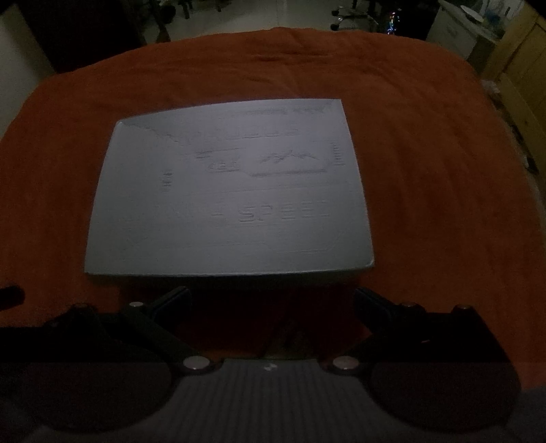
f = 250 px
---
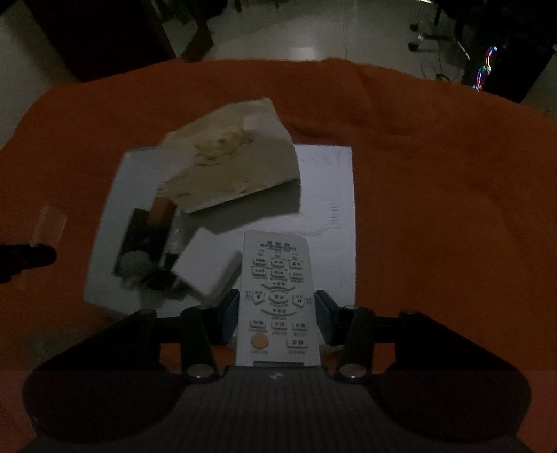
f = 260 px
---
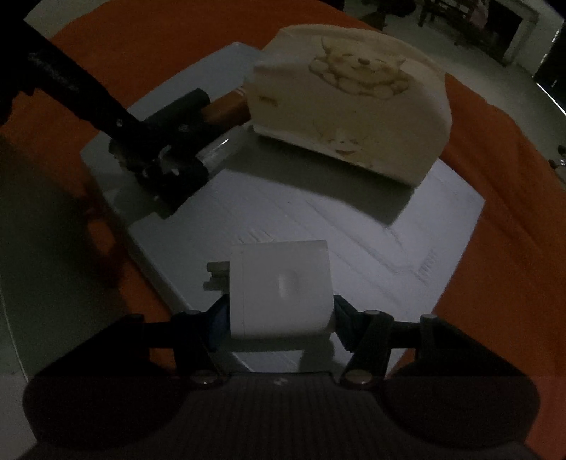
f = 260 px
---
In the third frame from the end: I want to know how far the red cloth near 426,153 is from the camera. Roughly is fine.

approximately 39 cm

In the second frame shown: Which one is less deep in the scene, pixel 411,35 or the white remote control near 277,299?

the white remote control near 277,299

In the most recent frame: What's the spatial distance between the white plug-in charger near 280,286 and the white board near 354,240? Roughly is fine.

approximately 7 cm

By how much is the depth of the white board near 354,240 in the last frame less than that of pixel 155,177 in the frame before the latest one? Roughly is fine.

16 cm

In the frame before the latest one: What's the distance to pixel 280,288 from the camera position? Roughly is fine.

approximately 13 cm

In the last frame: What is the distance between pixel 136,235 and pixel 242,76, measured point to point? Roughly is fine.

approximately 18 cm

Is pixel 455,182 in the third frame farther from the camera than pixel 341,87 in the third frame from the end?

no

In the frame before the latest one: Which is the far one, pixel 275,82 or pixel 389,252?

pixel 275,82

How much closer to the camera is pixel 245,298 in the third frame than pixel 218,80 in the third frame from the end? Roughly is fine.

35 cm

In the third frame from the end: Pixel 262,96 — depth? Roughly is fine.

approximately 45 cm

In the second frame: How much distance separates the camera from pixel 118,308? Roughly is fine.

approximately 28 cm

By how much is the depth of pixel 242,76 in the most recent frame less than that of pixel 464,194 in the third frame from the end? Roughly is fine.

13 cm

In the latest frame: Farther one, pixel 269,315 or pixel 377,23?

pixel 377,23

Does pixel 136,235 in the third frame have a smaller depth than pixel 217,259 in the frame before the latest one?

yes

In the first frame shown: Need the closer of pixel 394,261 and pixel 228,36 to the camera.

pixel 394,261

